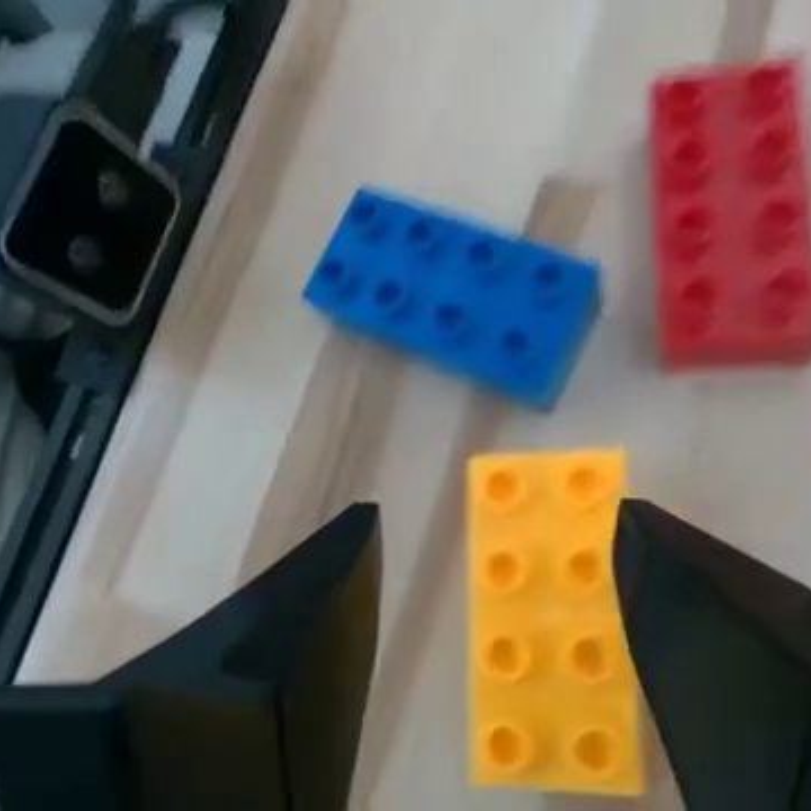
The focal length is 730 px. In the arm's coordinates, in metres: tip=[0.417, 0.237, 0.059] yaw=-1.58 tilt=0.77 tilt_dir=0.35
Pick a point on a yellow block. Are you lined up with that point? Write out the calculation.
Yellow block: at (550, 613)
Spot straight below the gripper: (543, 565)
Error right in the picture ≈ 0.000 m
Error up in the picture ≈ -0.009 m
Picture right, in the arm's axes = (cos(yaw), sin(yaw)) = (cos(-1.58), sin(-1.58)) = (-0.009, -1.000)
Picture up, in the arm's axes = (-sin(yaw), cos(yaw)) = (1.000, -0.009)
Move = error right × picture right + error up × picture up = 0.000 × (-0.009, -1.000) + (-0.009) × (1.000, -0.009) = (-0.009, 0.000) m
Target = tip + move = (0.417, 0.237) + (-0.009, 0.000) = (0.408, 0.237) m
Distance to move = √((-0.009)² + 0.000²) = 0.009 m
Lined up (within 0.02 m)? 0.009 < 0.02, so yes
